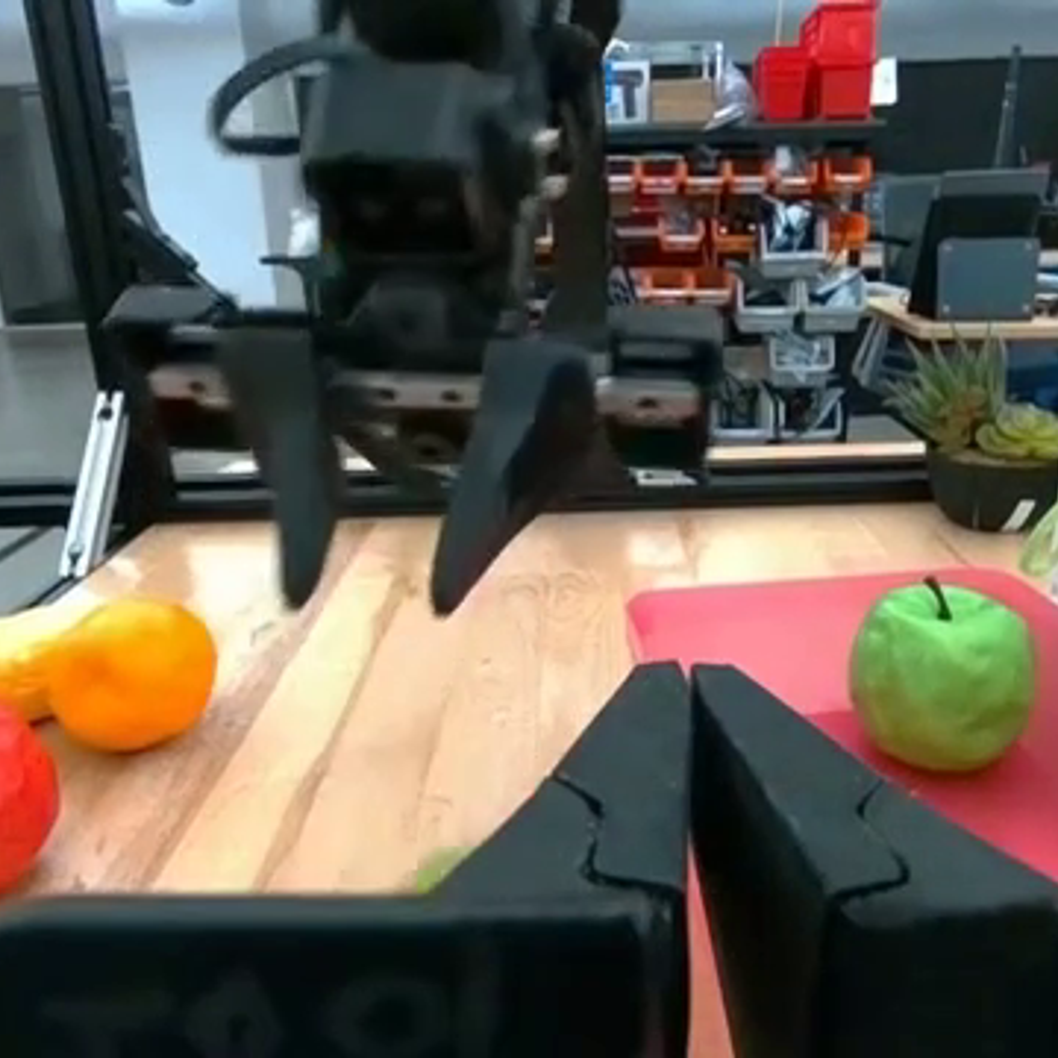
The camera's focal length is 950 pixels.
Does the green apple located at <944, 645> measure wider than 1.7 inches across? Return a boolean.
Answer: true
